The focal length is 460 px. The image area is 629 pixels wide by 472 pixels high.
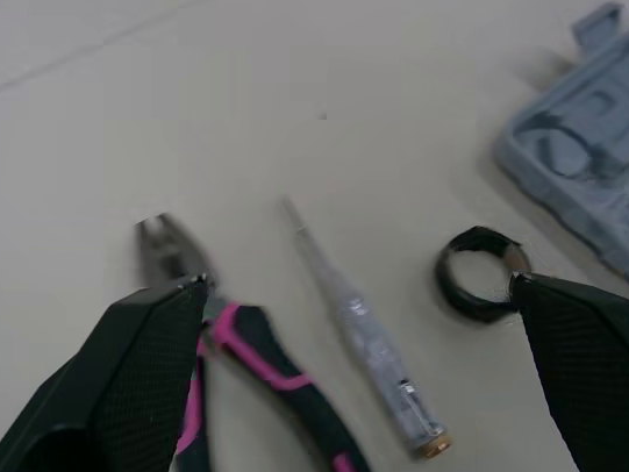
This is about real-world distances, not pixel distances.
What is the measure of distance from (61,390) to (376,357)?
0.471 ft

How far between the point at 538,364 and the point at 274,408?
0.119 metres

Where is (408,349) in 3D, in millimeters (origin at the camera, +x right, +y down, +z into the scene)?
(41, 49, 196)

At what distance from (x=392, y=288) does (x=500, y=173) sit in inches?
3.58

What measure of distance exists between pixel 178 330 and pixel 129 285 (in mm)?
133

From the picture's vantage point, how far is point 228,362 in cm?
18.2

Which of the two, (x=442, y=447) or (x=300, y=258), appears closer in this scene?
(x=442, y=447)

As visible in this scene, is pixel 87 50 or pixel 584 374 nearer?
pixel 584 374

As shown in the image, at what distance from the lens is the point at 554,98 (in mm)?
255

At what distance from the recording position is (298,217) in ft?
0.742

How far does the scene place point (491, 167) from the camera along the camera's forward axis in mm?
243

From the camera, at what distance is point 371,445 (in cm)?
17.7

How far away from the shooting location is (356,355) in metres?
0.191

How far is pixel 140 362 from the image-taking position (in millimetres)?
68

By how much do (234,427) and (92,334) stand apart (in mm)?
124

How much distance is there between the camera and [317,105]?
26.2cm

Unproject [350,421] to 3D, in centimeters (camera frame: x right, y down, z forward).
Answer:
(1.4, 7.5, 18.1)

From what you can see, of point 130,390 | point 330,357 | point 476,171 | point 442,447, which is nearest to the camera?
point 130,390

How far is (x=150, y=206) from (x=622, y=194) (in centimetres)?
23.9

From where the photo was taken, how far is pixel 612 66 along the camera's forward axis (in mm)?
272

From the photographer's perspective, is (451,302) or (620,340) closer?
(620,340)

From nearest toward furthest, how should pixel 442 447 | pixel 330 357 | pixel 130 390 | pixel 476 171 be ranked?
pixel 130 390 < pixel 442 447 < pixel 330 357 < pixel 476 171

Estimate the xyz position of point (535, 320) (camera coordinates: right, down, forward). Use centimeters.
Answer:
(4.5, 1.7, 9.1)
